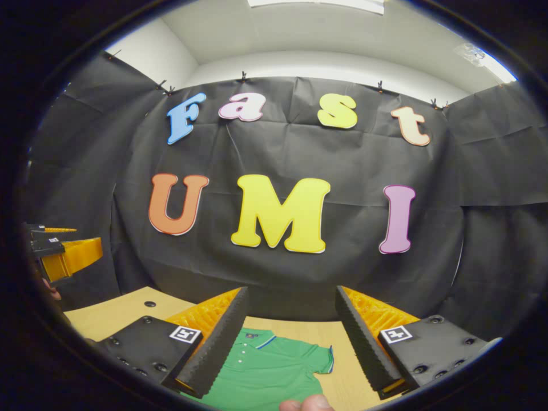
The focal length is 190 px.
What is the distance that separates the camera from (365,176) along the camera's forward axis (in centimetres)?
67.3

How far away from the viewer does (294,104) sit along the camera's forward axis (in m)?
0.804

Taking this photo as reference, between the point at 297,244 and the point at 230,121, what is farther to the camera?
the point at 230,121

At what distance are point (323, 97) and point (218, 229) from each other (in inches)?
36.09

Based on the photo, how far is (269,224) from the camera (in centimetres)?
66.5

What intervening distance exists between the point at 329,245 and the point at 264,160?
17.85 inches

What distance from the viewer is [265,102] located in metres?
0.817

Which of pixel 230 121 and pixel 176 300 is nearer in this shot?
pixel 176 300

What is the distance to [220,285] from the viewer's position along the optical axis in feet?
2.132

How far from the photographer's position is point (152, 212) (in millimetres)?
676

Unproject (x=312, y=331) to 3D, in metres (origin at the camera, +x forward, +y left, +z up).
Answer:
(0.523, -0.131, -0.535)

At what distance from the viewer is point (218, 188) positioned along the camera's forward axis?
719 mm

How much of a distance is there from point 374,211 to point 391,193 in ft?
0.402

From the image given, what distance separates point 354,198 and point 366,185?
0.085 metres

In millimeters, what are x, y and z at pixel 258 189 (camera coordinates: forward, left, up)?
(698, 61, 70)

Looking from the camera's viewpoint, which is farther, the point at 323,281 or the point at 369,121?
the point at 369,121

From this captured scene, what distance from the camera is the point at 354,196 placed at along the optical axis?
656mm

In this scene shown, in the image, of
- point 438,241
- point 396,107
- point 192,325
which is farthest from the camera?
point 396,107

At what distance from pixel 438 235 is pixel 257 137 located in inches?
37.82

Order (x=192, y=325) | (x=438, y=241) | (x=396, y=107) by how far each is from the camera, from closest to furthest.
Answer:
(x=192, y=325) < (x=438, y=241) < (x=396, y=107)

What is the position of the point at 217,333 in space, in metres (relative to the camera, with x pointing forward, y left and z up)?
(0.069, 0.032, -0.074)

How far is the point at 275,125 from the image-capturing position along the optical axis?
77.5 cm

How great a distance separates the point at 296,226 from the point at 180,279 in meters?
0.564
